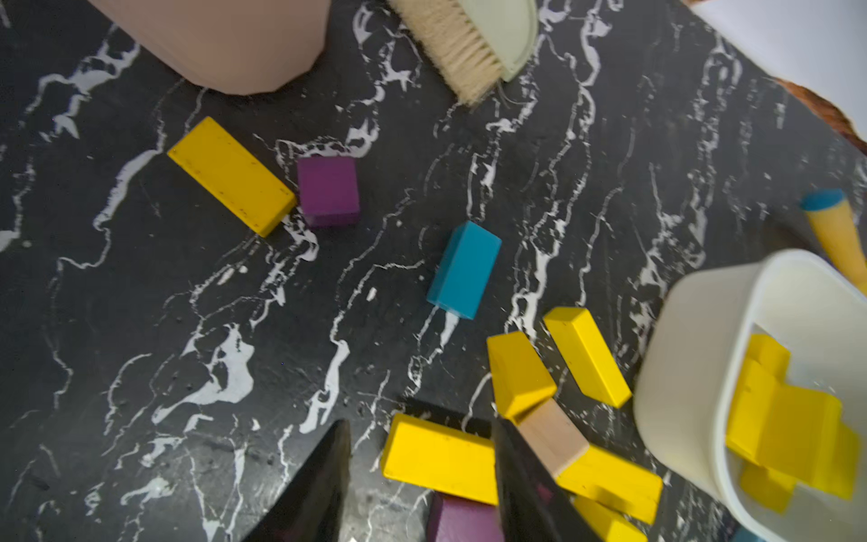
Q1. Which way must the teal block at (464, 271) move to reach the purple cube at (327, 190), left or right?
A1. left

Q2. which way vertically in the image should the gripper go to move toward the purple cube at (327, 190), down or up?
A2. up

